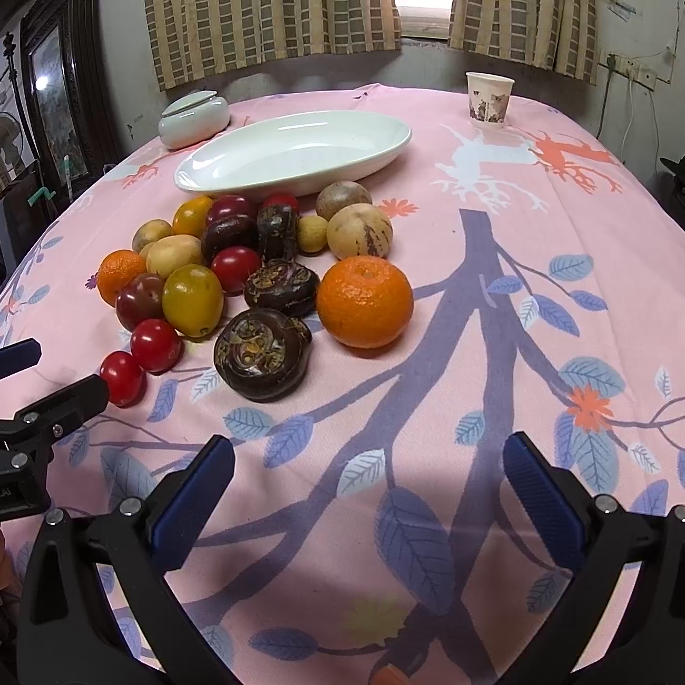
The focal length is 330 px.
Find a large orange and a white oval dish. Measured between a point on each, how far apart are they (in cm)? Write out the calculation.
Large orange: at (363, 301), depth ≈ 14.2 cm
White oval dish: at (296, 153), depth ≈ 31.9 cm
Difference in the image plane ≈ 21.6 cm
Depth difference = 31.9 − 14.2 = 17.7 cm
Straight-line distance = √(difference in the image plane² + depth difference²) = √(21.6² + 17.7²) = 27.9 cm
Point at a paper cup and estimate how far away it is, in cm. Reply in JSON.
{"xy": [489, 91], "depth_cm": 32.8}
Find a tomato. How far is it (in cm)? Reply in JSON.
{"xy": [124, 377], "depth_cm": 14.0}
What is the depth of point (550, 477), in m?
0.076
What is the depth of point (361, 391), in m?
0.152
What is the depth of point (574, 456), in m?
0.122
